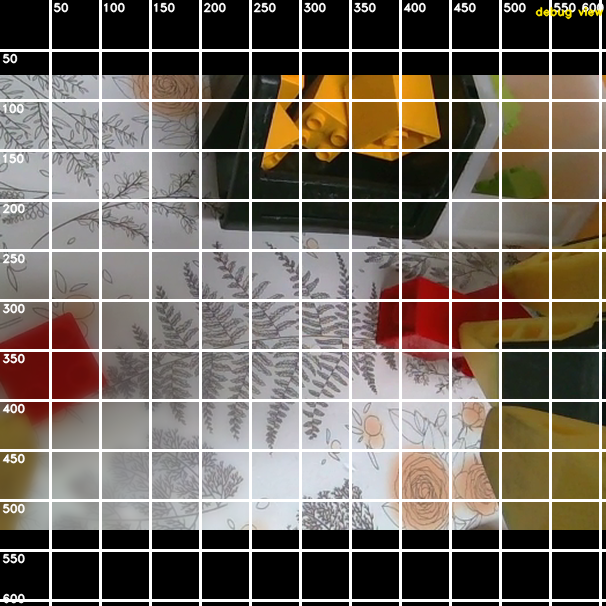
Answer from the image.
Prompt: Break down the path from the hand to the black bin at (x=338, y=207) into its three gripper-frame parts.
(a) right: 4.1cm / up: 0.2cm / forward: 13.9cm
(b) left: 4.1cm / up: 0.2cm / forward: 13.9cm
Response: a

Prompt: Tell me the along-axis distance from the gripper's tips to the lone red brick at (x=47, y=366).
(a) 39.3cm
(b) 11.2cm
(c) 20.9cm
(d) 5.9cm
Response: d

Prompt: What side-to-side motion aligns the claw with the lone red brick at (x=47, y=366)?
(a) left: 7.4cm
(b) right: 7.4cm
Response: a

